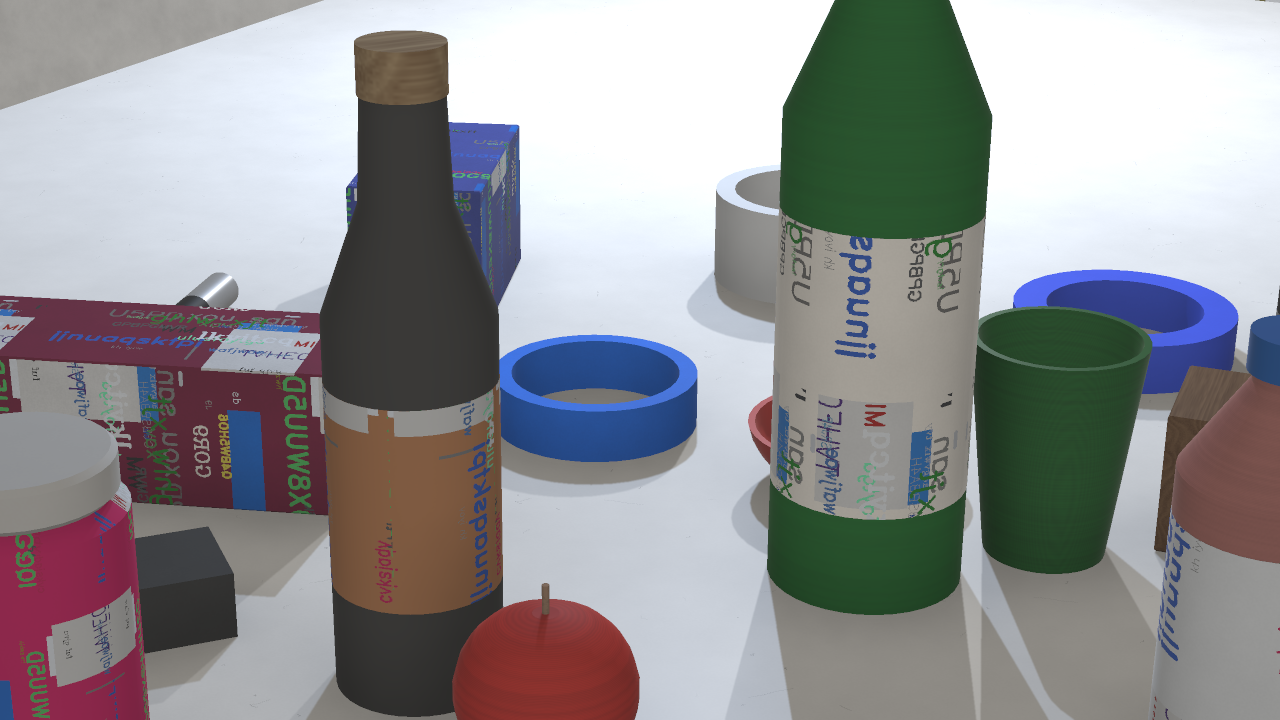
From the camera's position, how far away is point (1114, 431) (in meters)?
0.85

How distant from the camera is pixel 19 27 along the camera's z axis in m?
3.79

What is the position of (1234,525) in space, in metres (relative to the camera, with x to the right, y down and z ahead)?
(0.182, 0.051, 0.680)

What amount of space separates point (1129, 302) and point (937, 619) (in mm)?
343

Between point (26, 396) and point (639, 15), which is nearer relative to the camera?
point (26, 396)

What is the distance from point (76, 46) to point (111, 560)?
3.24m

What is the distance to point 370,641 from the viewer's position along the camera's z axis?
76.2 cm

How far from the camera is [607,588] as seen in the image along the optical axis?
85.9 cm

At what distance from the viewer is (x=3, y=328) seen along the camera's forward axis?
0.94 m

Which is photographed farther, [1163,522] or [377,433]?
[1163,522]

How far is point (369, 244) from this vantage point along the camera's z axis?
0.72 m

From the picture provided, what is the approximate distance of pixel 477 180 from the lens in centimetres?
109.3

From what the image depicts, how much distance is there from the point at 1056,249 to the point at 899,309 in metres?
0.47

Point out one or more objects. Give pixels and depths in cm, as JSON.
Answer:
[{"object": "bottle", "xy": [409, 398], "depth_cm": 72.5}, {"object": "cup", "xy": [1054, 431], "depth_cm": 84.4}]

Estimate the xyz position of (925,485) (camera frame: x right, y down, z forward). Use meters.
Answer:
(0.106, 0.047, 0.826)

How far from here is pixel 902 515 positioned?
82.7 cm

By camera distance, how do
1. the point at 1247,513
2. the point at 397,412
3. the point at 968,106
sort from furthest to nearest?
the point at 968,106, the point at 397,412, the point at 1247,513

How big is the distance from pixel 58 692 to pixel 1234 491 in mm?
364
